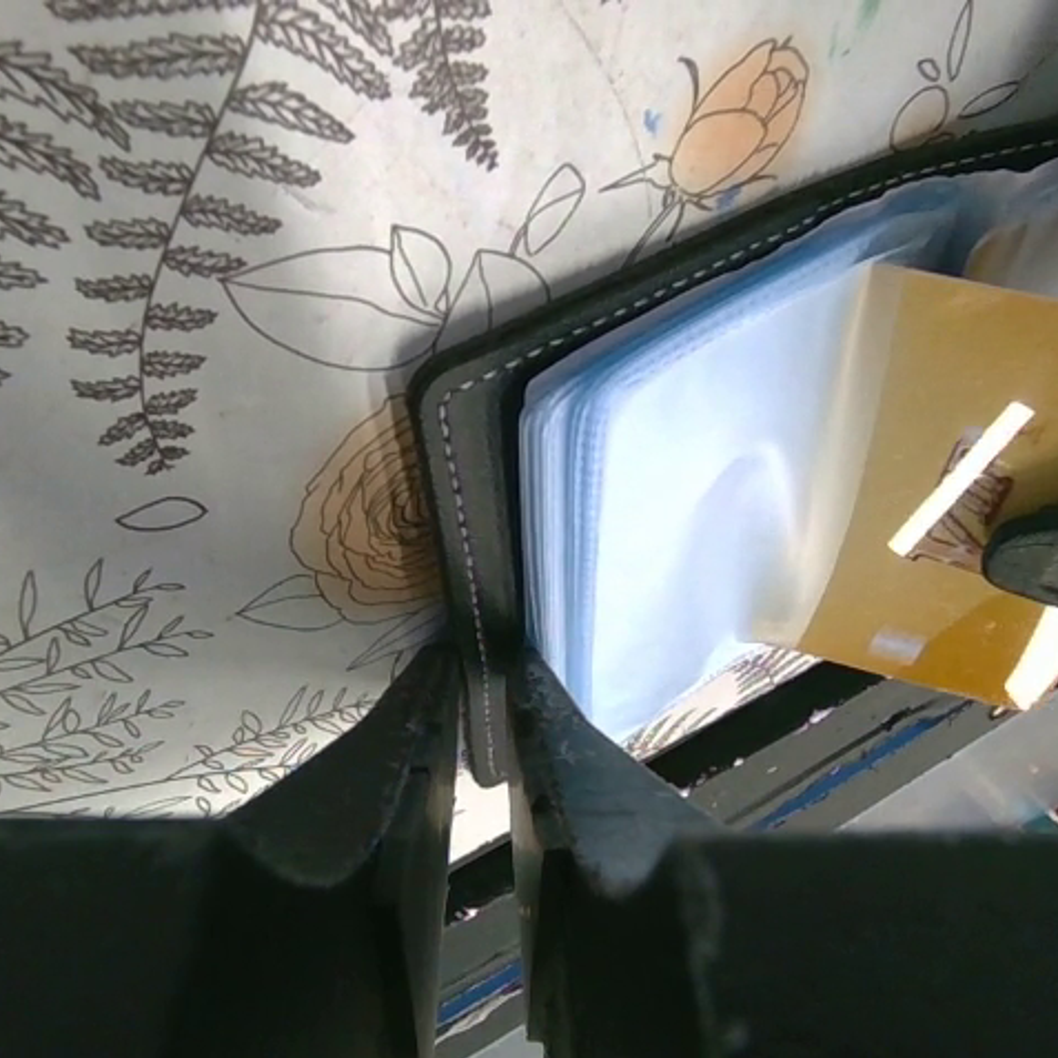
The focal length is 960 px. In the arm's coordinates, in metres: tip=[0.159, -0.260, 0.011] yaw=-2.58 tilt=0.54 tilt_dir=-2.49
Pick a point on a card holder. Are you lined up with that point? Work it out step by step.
Card holder: at (469, 382)
Going straight down, the gripper lands at: (476, 662)
Gap right in the image ≈ -0.001 m
Gap up in the image ≈ 0.054 m
Image right, in the arm's axes = (cos(yaw), sin(yaw)) = (cos(-2.58), sin(-2.58)) = (-0.846, -0.533)
Image up, in the arm's axes = (-sin(yaw), cos(yaw)) = (0.533, -0.846)
Move = gap right * image right + gap up * image up = -0.001 * (-0.846, -0.533) + 0.054 * (0.533, -0.846) = (0.030, -0.045) m
New position = tip + move = (0.159, -0.260) + (0.030, -0.045) = (0.189, -0.305) m
Distance to move = sqrt(0.030^2 + (-0.045)^2) = 0.054 m
Lined up (within 0.02 m)? 0.054 >= 0.02, so no
